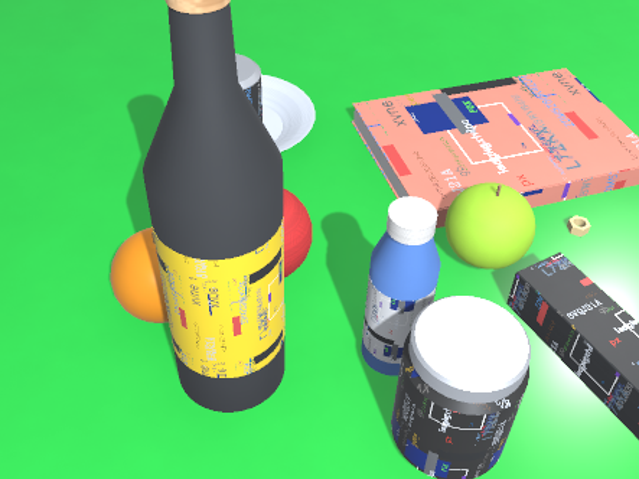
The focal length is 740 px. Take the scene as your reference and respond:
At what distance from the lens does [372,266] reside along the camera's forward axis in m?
0.475

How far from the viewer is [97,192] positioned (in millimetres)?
662

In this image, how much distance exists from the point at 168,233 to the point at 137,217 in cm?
25.5

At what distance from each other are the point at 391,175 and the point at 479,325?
263 millimetres

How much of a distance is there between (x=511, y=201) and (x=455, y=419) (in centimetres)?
21.1

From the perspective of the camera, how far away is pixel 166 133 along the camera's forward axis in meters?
0.370

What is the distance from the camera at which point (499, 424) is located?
17.00 inches

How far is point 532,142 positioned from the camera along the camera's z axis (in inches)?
27.33

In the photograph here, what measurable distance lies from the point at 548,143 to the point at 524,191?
0.078m

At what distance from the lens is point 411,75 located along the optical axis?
0.812m

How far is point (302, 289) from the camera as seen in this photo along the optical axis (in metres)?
0.587

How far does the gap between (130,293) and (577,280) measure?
325 millimetres

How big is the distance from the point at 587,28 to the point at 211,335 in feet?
2.230

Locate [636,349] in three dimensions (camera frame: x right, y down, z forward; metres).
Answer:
(0.216, 0.075, 0.506)

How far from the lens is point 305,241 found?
56.1cm

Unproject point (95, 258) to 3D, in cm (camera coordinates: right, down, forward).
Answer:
(-18.3, 1.6, 60.4)

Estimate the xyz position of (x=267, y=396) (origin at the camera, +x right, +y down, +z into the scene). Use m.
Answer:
(-0.036, 0.107, 0.513)

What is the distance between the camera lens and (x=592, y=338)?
0.512 metres
